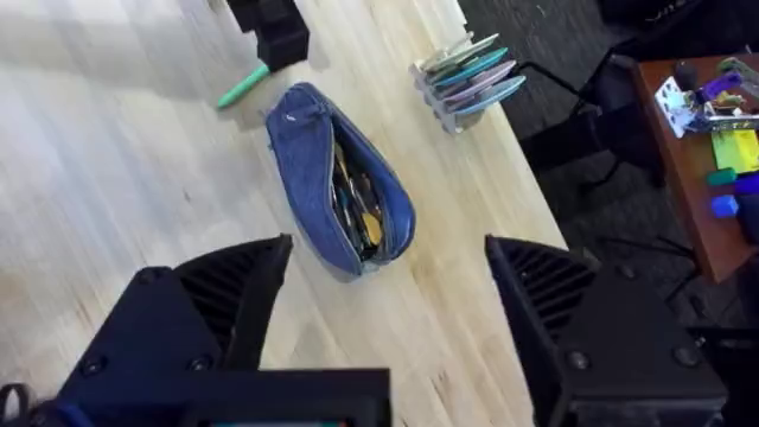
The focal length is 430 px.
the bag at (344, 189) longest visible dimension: 9.1 in.
